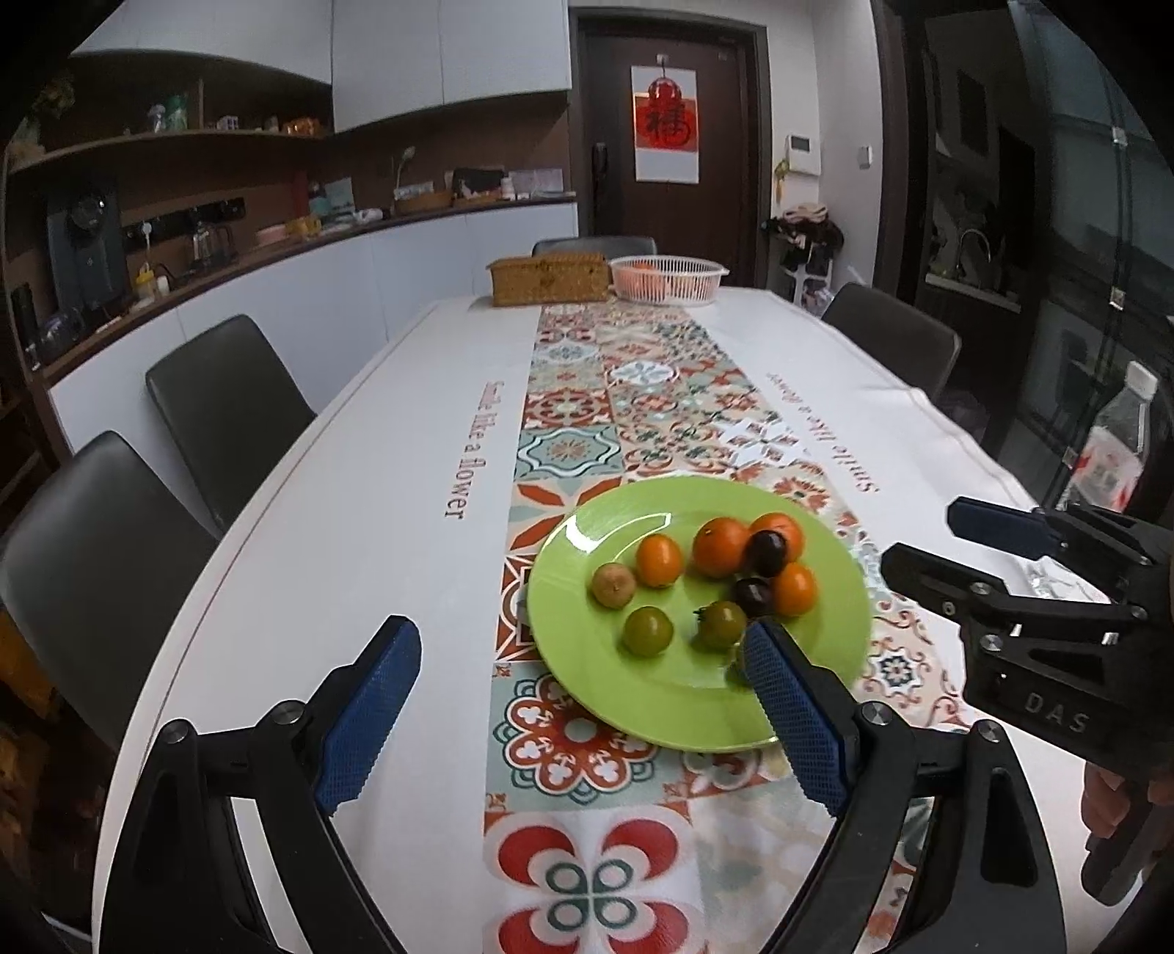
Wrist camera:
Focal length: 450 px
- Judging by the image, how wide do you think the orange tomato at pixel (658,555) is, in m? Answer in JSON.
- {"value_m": 0.029}
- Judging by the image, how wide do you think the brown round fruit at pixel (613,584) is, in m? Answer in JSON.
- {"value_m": 0.026}
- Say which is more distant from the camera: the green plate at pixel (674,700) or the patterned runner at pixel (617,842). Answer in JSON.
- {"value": "green plate"}
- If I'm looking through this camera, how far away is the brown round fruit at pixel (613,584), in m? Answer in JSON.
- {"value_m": 0.259}
